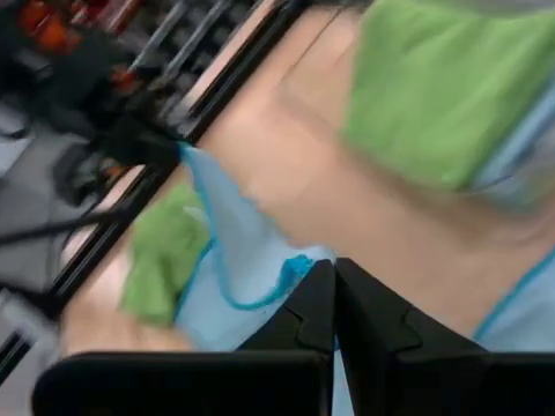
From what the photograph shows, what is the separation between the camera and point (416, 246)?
317 millimetres

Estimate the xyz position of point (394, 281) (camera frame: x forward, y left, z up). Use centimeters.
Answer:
(31.5, -10.0, -6.3)

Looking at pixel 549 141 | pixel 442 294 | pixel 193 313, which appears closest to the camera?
pixel 549 141

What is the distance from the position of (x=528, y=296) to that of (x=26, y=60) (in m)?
0.441

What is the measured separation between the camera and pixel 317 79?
21.06 inches

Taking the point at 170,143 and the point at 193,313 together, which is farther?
the point at 193,313

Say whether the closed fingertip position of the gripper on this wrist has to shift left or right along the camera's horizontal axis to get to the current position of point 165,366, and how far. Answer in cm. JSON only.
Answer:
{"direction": "left", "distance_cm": 2.6}

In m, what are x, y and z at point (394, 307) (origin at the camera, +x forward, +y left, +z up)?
(0.073, -0.023, -0.020)

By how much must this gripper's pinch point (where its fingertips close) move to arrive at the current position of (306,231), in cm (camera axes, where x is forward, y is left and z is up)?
(29.9, -1.7, -0.7)

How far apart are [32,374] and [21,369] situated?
0.070 meters

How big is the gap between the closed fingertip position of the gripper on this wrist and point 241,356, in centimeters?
7.6

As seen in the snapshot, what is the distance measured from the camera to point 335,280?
0.292ft

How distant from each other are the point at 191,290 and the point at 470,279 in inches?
13.46

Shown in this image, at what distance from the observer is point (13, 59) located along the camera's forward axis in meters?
0.327

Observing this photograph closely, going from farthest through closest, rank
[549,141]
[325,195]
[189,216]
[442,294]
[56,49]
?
[189,216], [325,195], [56,49], [442,294], [549,141]

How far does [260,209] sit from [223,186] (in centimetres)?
8.4

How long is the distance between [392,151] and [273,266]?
177 mm

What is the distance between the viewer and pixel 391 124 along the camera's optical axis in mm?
336

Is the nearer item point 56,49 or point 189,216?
point 56,49

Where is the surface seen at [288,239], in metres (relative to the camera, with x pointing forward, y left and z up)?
(0.421, -0.013, -0.036)

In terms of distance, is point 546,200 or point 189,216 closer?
point 546,200

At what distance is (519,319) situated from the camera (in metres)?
0.238

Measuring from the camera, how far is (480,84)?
0.268 m

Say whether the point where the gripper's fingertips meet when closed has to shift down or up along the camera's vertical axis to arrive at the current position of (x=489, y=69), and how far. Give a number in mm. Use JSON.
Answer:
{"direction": "up", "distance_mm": 120}

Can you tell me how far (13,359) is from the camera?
0.744m

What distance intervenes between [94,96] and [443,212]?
1.076ft

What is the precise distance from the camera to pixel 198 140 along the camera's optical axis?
0.691 metres
